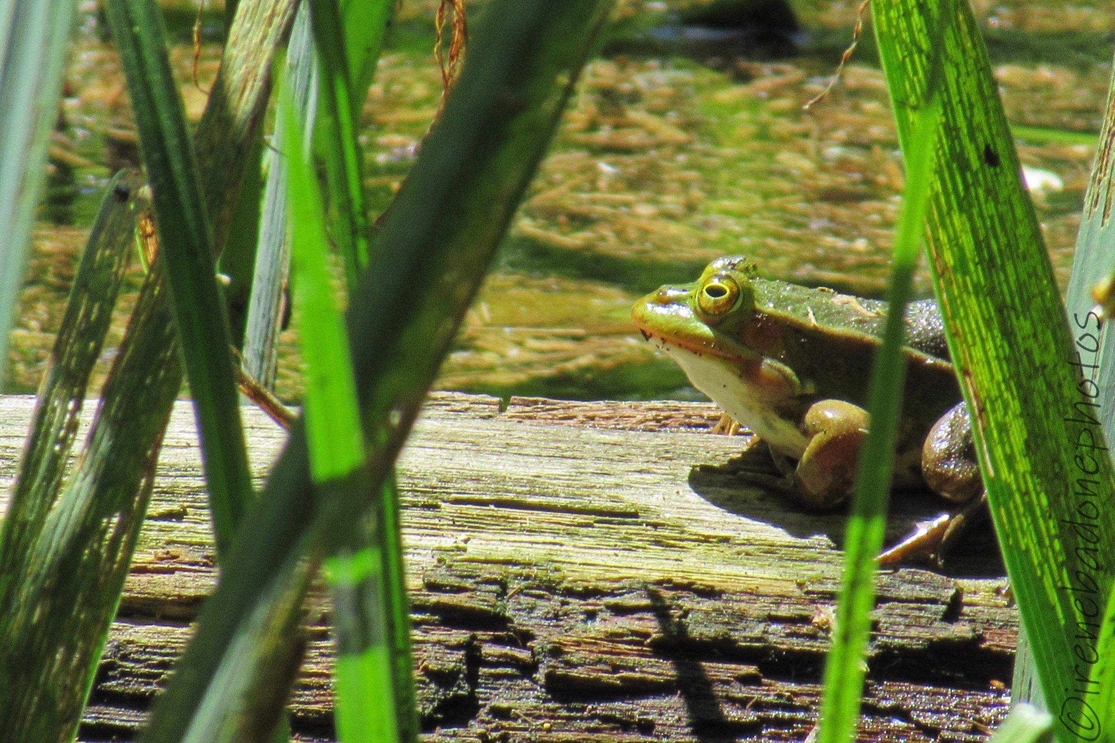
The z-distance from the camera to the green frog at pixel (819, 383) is 0.27 m.
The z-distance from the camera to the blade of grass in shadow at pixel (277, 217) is 0.22 m.
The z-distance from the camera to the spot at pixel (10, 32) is 0.14 m.
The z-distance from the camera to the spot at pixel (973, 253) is 0.15 m.
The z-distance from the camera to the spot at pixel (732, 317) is 0.27 m.
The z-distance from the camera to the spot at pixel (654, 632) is 0.22 m.
